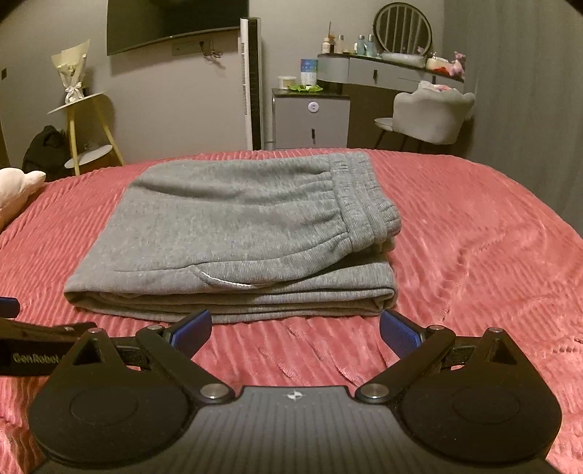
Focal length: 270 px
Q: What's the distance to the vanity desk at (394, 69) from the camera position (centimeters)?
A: 117.3 centimeters.
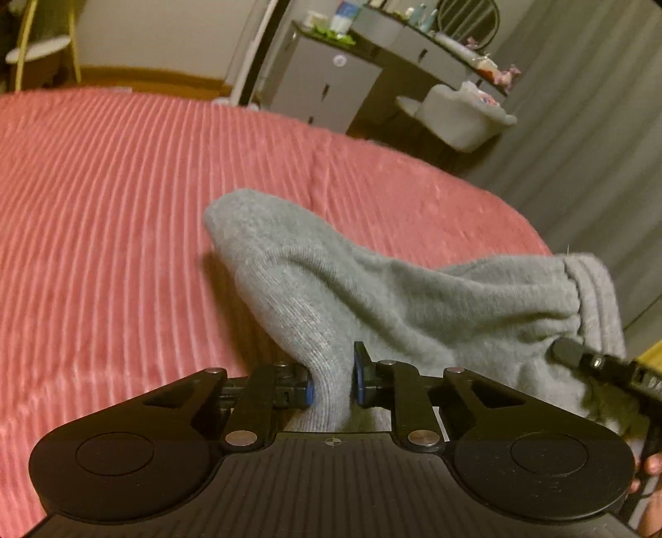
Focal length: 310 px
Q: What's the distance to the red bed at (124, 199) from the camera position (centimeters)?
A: 23.6 centimeters.
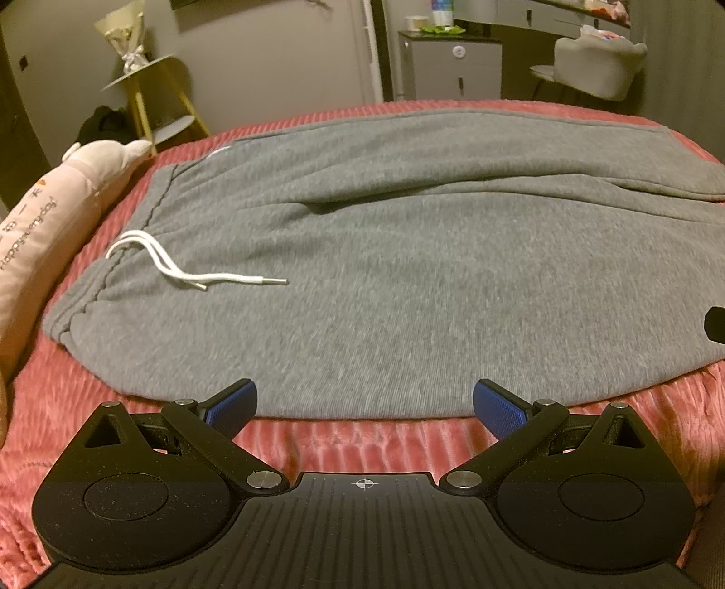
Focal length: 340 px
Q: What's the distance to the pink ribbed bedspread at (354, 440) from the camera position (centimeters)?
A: 18.4 centimeters.
